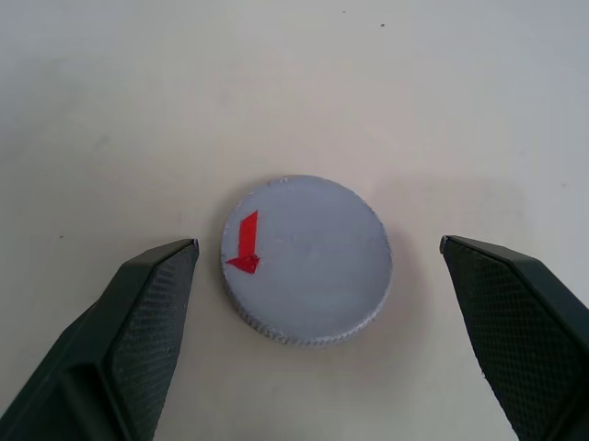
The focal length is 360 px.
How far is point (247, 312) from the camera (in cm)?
8.6
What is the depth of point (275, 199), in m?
0.101
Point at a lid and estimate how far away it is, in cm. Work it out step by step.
Position in the image: (306, 260)
Opposite edges: (220, 260), (391, 260)
Apparent size = 391 − 220 = 171 px
Real size ≈ 4.5 cm
Distance = focal length × real size / apparent size = 360 × 4.5 / 171 = 9.5 cm
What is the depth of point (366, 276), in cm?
9.5
